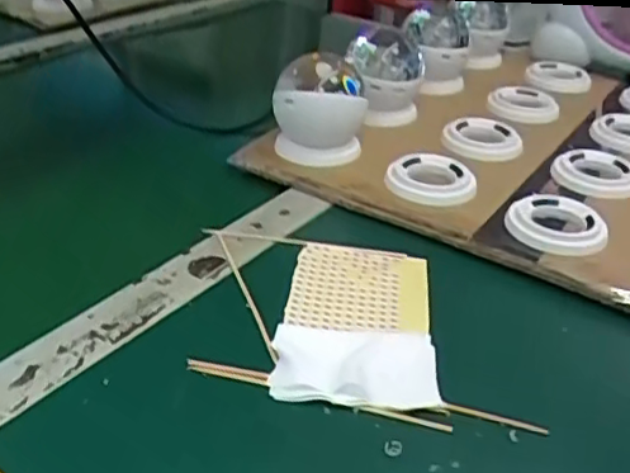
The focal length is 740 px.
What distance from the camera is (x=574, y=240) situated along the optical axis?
539 mm

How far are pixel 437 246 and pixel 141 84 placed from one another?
2336 mm

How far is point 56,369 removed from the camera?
1.365 feet

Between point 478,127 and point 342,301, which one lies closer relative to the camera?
point 342,301

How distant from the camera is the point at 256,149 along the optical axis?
643 millimetres

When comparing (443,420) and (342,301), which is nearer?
(443,420)

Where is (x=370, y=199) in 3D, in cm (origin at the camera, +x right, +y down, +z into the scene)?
(4.5, -2.9, 59.2)

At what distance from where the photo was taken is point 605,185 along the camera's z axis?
25.25 inches

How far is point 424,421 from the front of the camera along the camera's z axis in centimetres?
39.6

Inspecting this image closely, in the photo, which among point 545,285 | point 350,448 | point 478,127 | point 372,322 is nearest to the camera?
point 350,448

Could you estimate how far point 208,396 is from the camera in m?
0.41

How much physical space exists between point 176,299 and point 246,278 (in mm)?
50

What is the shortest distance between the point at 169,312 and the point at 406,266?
0.17 metres

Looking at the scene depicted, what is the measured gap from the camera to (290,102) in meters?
0.63

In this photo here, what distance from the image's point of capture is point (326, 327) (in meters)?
0.46

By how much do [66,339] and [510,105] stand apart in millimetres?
608

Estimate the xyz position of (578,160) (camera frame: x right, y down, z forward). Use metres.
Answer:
(0.239, -0.069, 0.671)

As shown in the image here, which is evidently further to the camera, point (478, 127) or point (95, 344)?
point (478, 127)

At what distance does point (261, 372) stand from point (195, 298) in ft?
0.28

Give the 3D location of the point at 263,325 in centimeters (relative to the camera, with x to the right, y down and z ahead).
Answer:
(-3.2, 5.4, 45.5)

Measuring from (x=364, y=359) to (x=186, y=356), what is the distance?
0.332 ft

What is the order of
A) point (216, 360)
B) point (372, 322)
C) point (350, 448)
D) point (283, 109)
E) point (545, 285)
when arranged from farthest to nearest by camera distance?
1. point (283, 109)
2. point (545, 285)
3. point (372, 322)
4. point (216, 360)
5. point (350, 448)

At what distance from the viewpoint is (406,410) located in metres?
0.40
